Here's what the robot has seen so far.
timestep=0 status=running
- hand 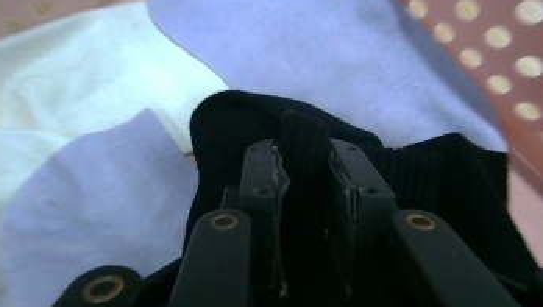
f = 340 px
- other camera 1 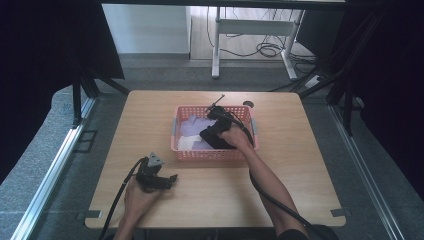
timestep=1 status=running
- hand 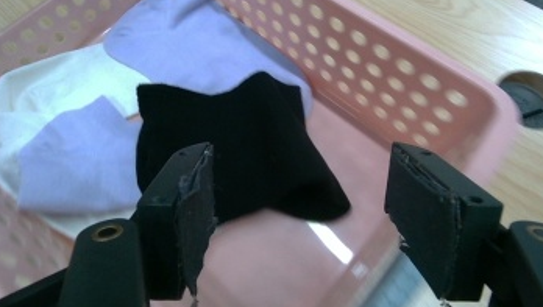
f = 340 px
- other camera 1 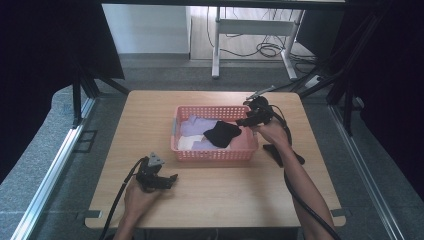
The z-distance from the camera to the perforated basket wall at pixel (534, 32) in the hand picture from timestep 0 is 10.9 centimetres.
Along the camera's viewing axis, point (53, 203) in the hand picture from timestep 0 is 12.9 centimetres out.
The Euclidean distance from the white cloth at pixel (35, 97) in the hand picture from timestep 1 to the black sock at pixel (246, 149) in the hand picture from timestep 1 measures 17.1 centimetres.
